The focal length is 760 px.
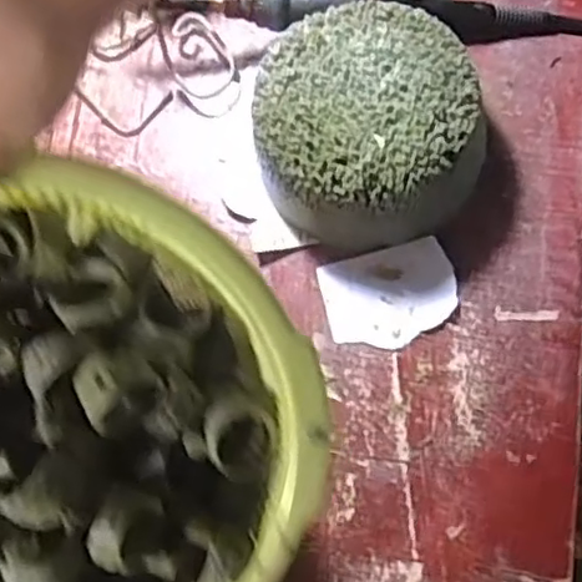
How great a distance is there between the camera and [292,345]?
26.6cm

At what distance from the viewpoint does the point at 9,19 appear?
19.5cm

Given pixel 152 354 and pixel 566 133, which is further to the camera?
pixel 566 133

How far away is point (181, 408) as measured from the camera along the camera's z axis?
0.274 meters

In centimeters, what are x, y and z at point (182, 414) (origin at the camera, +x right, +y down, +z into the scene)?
(-3.8, 4.5, 27.4)

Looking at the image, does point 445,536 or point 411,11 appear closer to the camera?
point 445,536

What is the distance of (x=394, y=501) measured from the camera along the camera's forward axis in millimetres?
324

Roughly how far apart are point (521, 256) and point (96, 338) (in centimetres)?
19.8

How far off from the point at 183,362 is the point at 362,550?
0.118 meters

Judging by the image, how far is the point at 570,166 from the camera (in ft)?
1.205

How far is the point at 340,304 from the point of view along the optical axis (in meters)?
0.359

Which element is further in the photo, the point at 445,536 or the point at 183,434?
the point at 445,536

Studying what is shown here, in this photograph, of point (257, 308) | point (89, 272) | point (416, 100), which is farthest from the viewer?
point (416, 100)

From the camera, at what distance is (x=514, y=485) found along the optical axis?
317 millimetres

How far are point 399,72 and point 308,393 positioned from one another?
15.9 centimetres

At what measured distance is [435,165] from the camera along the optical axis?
0.332 metres

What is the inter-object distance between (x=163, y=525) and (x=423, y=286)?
0.531 ft

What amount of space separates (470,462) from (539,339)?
6.6 cm

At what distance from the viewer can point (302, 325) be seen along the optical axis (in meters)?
0.362

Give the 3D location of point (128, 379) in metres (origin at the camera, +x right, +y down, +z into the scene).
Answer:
(-0.054, 0.030, 0.259)

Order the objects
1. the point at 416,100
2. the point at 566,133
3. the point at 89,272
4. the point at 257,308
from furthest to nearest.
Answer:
the point at 566,133, the point at 416,100, the point at 89,272, the point at 257,308

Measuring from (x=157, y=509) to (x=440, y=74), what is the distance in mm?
220

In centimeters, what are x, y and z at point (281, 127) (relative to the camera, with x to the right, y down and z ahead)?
(-0.4, -7.1, 34.7)
